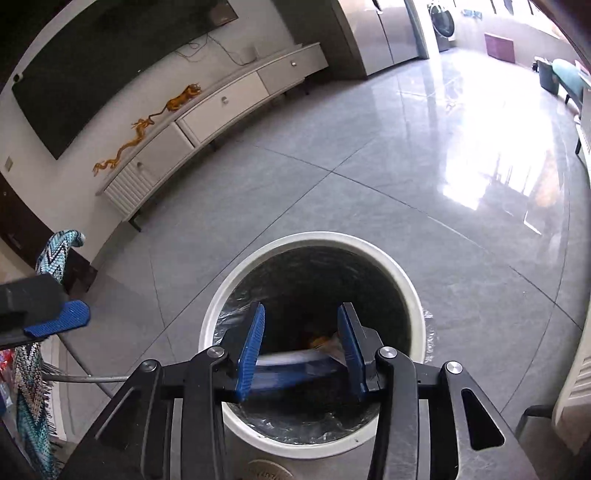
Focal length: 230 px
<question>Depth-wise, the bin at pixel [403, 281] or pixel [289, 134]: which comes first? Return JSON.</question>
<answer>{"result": "bin at pixel [403, 281]"}</answer>
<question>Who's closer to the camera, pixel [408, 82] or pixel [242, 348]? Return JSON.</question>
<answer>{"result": "pixel [242, 348]"}</answer>
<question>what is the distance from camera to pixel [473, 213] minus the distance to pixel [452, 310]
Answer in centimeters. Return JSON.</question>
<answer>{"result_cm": 8.9}</answer>
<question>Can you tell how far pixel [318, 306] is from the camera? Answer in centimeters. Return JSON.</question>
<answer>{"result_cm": 34.0}</answer>
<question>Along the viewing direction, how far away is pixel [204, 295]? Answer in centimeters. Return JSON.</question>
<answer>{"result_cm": 64.8}</answer>
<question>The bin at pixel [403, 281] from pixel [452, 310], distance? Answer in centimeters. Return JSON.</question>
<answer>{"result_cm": 28.9}</answer>
